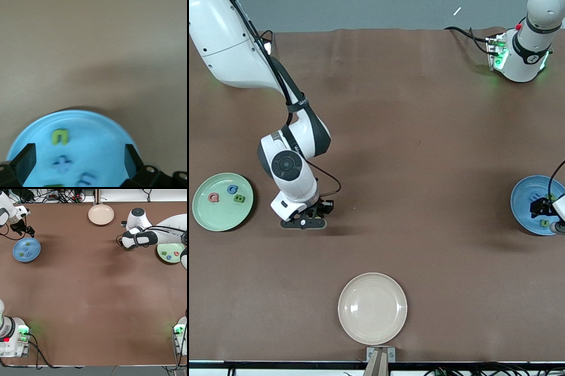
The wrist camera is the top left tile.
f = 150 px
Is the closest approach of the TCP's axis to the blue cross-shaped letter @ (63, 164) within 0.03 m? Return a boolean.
false
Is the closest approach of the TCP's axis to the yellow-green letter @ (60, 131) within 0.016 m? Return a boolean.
false
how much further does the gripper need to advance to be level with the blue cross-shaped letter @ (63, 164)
~7.0 cm
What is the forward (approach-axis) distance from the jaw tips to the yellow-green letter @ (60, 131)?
~6.5 cm
